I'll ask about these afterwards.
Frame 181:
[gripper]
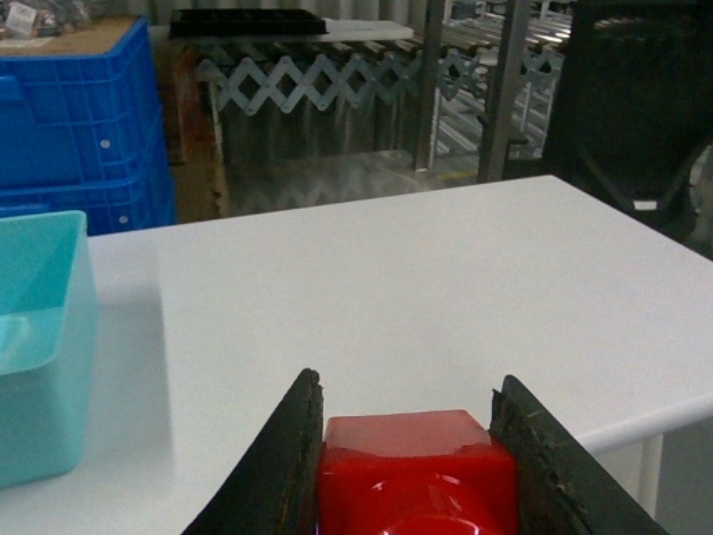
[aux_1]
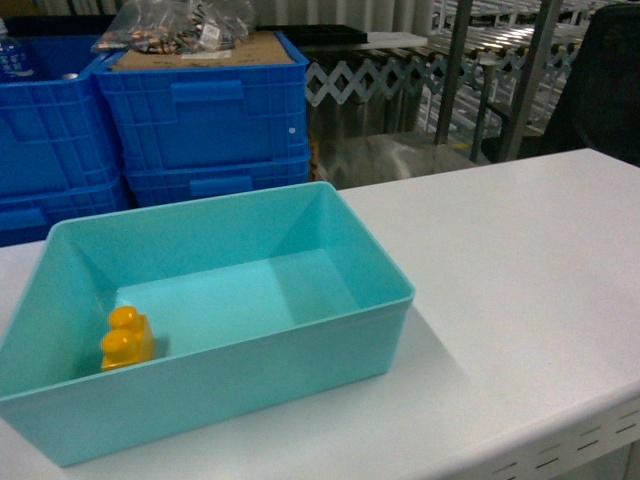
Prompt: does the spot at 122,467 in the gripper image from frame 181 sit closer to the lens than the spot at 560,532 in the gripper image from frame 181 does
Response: No

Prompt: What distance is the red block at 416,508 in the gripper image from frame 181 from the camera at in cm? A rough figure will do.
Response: 7

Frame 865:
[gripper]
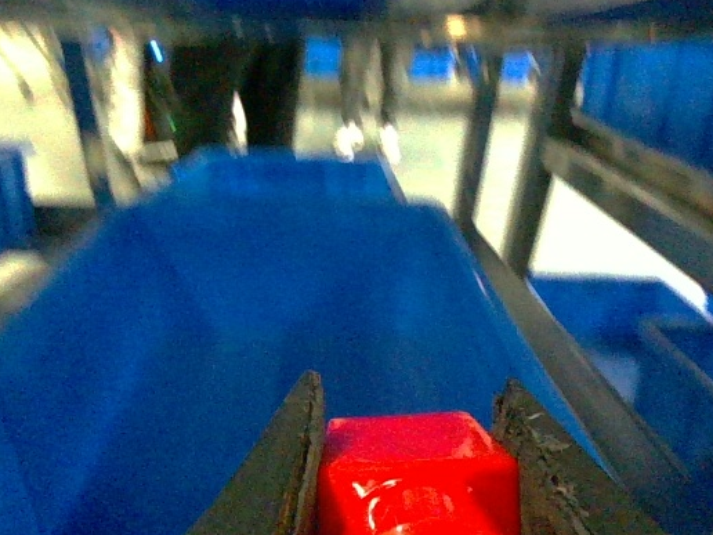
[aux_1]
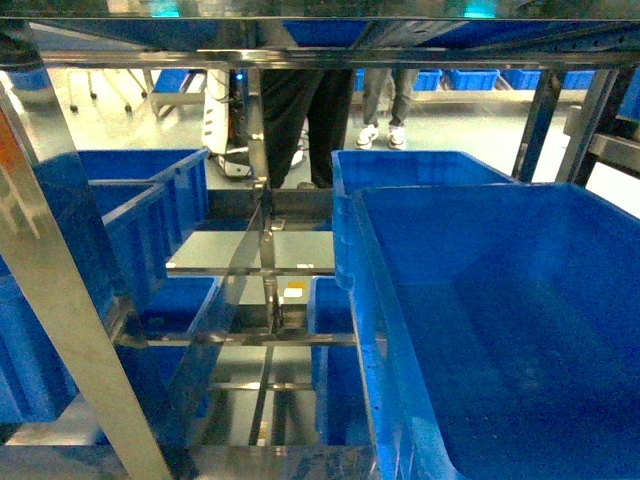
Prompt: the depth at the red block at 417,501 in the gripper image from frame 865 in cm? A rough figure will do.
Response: 8

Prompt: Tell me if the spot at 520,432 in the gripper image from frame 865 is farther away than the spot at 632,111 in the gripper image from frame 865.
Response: No

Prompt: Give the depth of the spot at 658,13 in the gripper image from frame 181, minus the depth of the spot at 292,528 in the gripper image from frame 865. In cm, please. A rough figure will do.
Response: 102

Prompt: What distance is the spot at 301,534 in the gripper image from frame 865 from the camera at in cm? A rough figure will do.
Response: 7

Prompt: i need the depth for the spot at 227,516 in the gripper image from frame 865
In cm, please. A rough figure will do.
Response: 7

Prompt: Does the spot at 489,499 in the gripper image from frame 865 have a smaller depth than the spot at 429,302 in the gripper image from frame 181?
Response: Yes

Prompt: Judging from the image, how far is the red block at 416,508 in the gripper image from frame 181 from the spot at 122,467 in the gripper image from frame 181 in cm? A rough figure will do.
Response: 38

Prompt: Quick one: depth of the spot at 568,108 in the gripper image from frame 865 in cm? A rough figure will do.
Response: 90

